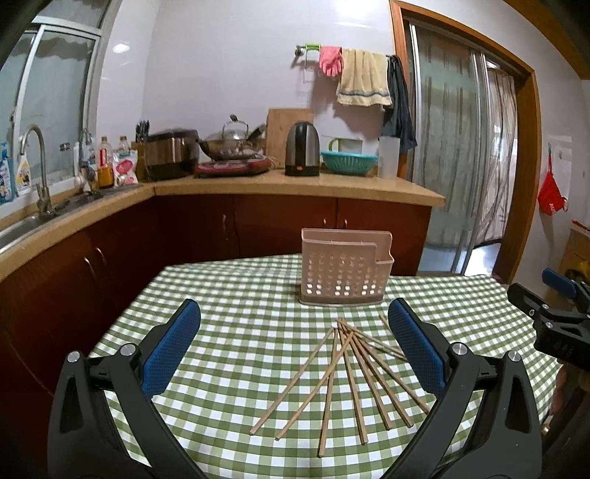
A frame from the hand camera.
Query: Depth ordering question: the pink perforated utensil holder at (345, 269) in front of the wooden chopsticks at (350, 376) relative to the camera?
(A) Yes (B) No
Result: (B) No
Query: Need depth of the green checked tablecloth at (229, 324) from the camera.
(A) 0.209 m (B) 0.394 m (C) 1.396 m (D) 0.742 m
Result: (B) 0.394 m
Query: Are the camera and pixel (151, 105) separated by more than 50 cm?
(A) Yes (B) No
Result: (A) Yes
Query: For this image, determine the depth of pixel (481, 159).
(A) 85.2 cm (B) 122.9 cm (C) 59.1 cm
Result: (B) 122.9 cm
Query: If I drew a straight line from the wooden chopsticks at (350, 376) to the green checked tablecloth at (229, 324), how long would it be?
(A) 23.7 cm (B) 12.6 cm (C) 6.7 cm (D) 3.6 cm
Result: (A) 23.7 cm
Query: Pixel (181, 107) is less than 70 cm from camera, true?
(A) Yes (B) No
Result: (B) No
